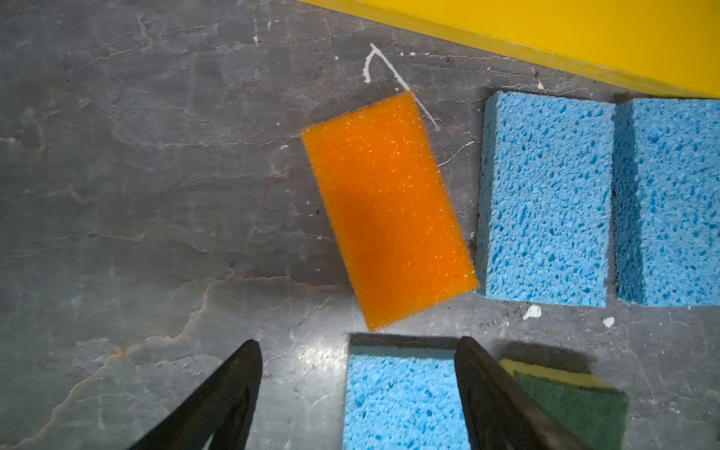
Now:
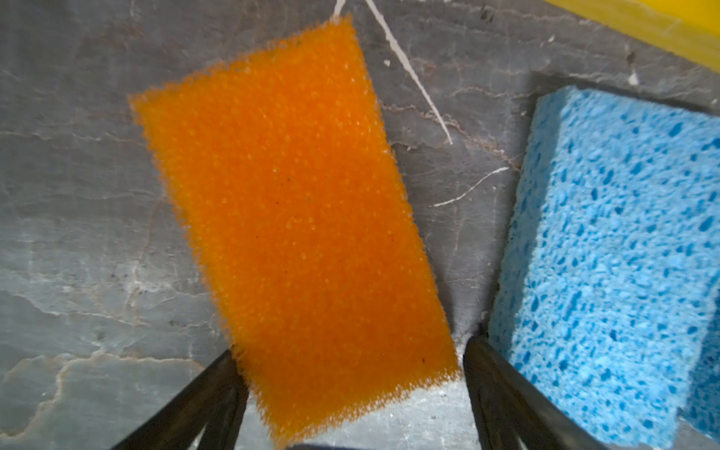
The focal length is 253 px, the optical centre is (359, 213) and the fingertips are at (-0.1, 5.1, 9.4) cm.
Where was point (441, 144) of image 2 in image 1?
[432, 131]
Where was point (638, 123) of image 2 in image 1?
[541, 107]
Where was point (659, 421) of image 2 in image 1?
[593, 288]
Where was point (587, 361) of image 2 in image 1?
[538, 249]
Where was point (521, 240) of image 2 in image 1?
[487, 180]
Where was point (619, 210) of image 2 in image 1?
[540, 156]
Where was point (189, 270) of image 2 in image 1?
[287, 217]
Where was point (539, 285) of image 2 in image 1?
[500, 202]
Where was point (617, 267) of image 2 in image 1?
[545, 189]
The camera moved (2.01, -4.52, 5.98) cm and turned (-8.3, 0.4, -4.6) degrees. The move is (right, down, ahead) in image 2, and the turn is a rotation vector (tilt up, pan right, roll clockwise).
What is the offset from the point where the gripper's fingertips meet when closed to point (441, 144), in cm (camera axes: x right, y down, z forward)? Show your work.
Match in image 1: (432, 131)
Lens distortion: small, but non-square pixels can throw off triangulation
Depth by eye ≈ 9.8 cm
Right of the camera ≈ 3.2 cm
Down from the camera ≈ -2.5 cm
Offset = (right, down, depth) − fingertips = (3.2, -2.5, 9.8) − (-0.1, 5.1, 9.4) = (3.3, -7.6, 0.4) cm
If I closed now, would that point be between the fingertips? no
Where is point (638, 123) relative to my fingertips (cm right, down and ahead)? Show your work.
Match in image 1: (541, 107)
Lens distortion: small
Without the rotation = (541, 107) rotated by (8.3, -0.4, 4.6) degrees = (561, 78)
Parallax in x = 561 − 638 = -77 px
Pixels from centre = 561 − 359 = 202 px
Depth = (focal length × move right − pixels from centre × move ahead) ÷ parallax = (253 × 2.01 − 202 × 5.98) ÷ (-77) = (508.53 − 1207.96) ÷ (-77) = -699.43 ÷ (-77) = 9.1 cm
Right of the camera ≈ 10.1 cm
Down from the camera ≈ -3.0 cm
Offset = (right, down, depth) − fingertips = (10.1, -3.0, 9.1) − (-0.1, 5.1, 9.4) = (10.2, -8.1, -0.3) cm
If I closed now, would that point be between the fingertips? no
